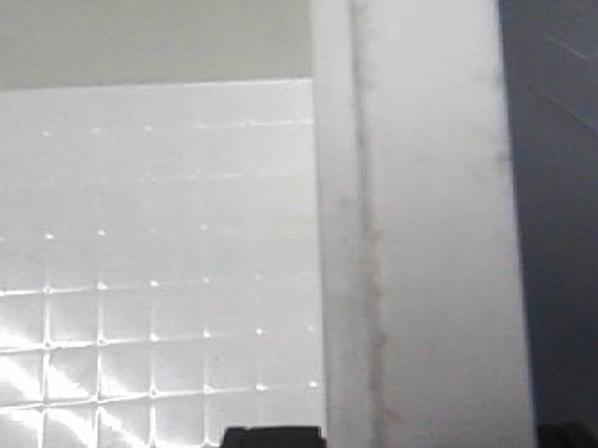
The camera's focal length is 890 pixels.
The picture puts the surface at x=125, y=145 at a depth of 332 mm.
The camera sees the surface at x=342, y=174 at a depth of 89 mm.
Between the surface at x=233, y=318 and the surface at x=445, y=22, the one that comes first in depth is the surface at x=445, y=22.
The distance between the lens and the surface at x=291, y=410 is 312 mm.
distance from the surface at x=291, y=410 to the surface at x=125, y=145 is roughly 112 mm
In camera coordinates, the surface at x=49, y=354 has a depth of 310 mm.
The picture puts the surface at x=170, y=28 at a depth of 292 mm.
